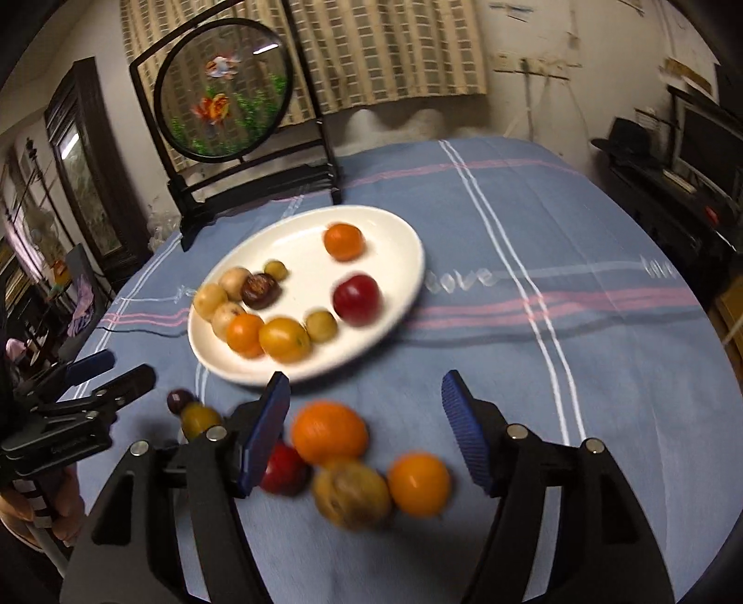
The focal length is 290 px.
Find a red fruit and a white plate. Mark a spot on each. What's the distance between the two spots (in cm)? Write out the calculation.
Red fruit: pixel (357, 298), depth ≈ 22.2 cm
White plate: pixel (393, 256), depth ≈ 29.0 cm
Difference across the image ≈ 5.6 cm
Depth difference = 29.0 − 22.2 = 6.8 cm
Total distance = √(difference across the image² + depth difference²) = √(5.6² + 6.8²) = 8.8 cm
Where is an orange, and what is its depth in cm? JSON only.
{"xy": [329, 430], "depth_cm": 14.9}
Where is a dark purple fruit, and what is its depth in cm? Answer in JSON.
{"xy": [179, 397], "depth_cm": 20.8}
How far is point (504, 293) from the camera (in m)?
0.229
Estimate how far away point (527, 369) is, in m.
0.179
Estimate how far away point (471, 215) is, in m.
0.325
